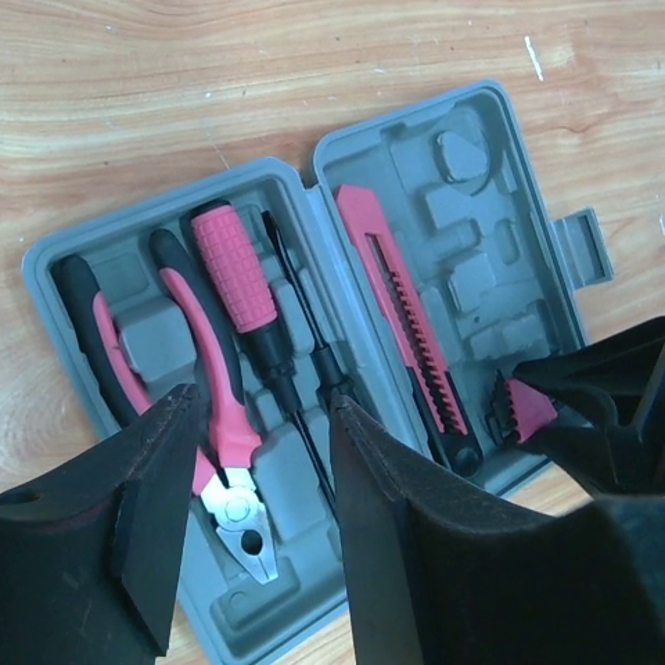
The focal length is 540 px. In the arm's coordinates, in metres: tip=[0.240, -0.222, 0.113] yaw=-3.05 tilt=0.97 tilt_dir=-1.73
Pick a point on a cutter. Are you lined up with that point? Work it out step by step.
Cutter: at (402, 319)
Going straight down, the gripper lands at: (187, 388)
Error right in the image ≈ 0.103 m
Error up in the image ≈ 0.036 m
Image right, in the arm's axes = (cos(yaw), sin(yaw)) = (cos(-3.05), sin(-3.05)) = (-0.996, -0.091)
Image up, in the arm's axes = (-sin(yaw), cos(yaw)) = (0.091, -0.996)
Move = error right * image right + error up * image up = 0.103 * (-0.996, -0.091) + 0.036 * (0.091, -0.996) = (-0.099, -0.045) m
Target = tip + move = (0.240, -0.222) + (-0.099, -0.045) = (0.141, -0.267) m
Length of the move = sqrt((-0.099)^2 + (-0.045)^2) = 0.109 m
Lined up (within 0.02 m)? 0.109 >= 0.02, so no
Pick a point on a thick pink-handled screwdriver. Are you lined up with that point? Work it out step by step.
Thick pink-handled screwdriver: at (232, 270)
Going straight down, the gripper lands at: (187, 388)
Error right in the image ≈ 0.012 m
Error up in the image ≈ 0.050 m
Image right, in the arm's axes = (cos(yaw), sin(yaw)) = (cos(-3.05), sin(-3.05)) = (-0.996, -0.091)
Image up, in the arm's axes = (-sin(yaw), cos(yaw)) = (0.091, -0.996)
Move = error right * image right + error up * image up = 0.012 * (-0.996, -0.091) + 0.050 * (0.091, -0.996) = (-0.007, -0.051) m
Target = tip + move = (0.240, -0.222) + (-0.007, -0.051) = (0.233, -0.273) m
Length of the move = sqrt((-0.007)^2 + (-0.051)^2) = 0.051 m
Lined up (within 0.02 m)? 0.051 >= 0.02, so no
